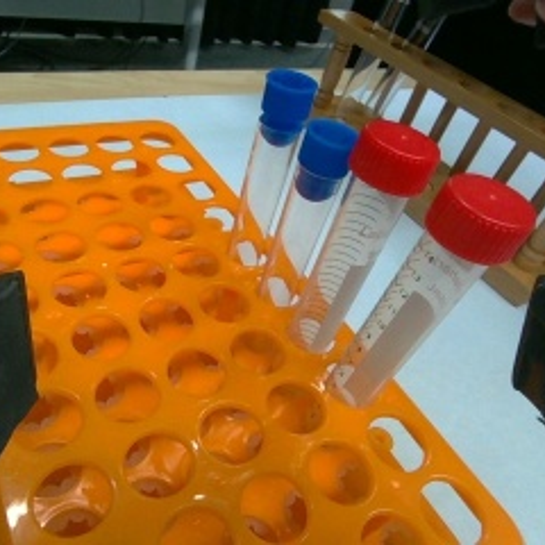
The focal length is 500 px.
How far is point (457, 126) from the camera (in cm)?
48.0
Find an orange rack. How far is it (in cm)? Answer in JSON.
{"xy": [185, 443], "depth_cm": 13.4}
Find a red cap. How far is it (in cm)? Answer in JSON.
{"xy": [480, 221], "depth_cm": 10.3}
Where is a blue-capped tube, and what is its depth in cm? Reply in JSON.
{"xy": [291, 87], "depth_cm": 14.9}
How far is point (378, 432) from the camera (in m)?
0.17
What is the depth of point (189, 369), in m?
0.16
